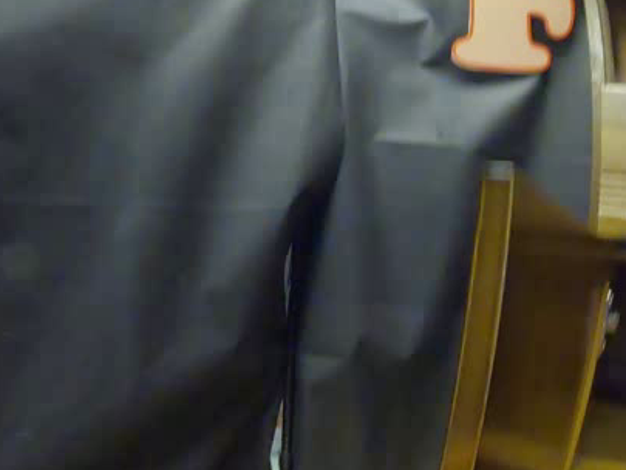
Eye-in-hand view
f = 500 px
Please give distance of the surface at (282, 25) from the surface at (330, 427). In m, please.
0.689 m.
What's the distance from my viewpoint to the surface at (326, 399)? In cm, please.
66.9 cm.
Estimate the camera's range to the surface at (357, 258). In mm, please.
699 mm.
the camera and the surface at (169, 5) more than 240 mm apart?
Yes.
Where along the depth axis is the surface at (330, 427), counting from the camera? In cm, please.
67.0 cm.
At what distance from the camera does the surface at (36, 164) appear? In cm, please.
44.8 cm.
